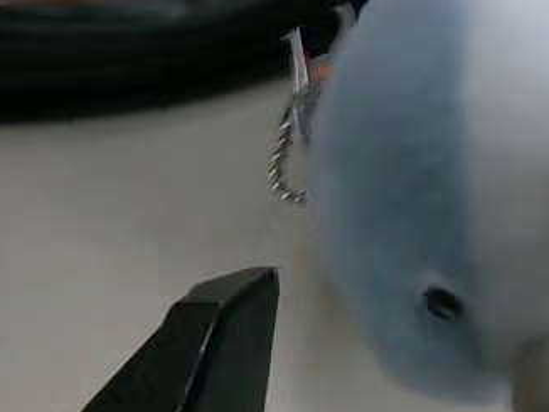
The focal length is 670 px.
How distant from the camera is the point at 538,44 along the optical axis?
77 mm

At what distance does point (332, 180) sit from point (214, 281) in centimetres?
2.2

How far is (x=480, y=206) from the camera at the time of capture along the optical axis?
0.263ft

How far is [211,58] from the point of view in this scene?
154 mm

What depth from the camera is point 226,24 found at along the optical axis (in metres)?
0.15

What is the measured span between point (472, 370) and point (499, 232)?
0.066ft

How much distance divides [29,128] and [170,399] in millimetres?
104

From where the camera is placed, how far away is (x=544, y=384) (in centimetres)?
8.1

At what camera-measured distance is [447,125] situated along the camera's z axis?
8.1 cm

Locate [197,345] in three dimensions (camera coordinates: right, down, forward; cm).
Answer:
(-0.8, 1.6, 7.6)

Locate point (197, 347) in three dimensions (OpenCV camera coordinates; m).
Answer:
(-0.008, 0.016, 0.075)

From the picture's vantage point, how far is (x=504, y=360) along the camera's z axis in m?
0.09

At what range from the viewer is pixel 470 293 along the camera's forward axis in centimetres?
8.3

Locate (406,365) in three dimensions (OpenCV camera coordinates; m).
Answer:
(0.019, 0.023, 0.093)

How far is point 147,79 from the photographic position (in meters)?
0.15

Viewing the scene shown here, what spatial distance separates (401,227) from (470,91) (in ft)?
0.07
